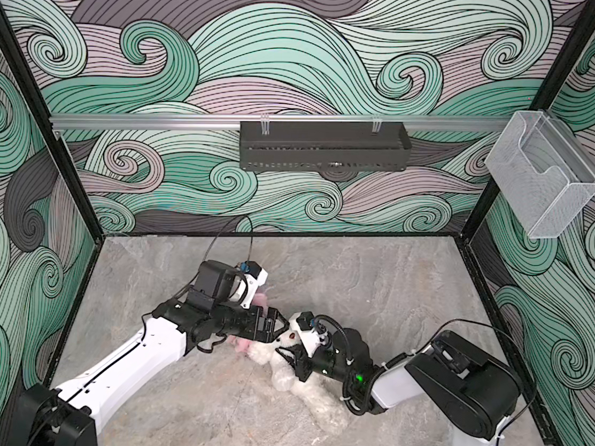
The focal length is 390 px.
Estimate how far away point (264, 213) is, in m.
1.209
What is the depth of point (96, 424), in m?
0.446
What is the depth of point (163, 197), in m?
1.165
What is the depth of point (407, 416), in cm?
87.1
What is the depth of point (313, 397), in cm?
84.4
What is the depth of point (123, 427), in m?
0.852
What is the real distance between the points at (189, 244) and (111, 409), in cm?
77.8
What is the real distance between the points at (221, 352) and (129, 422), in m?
0.258
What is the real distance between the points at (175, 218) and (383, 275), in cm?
66.6
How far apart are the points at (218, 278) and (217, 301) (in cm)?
4.6
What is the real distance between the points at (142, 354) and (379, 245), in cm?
88.1
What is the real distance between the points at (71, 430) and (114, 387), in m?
0.067
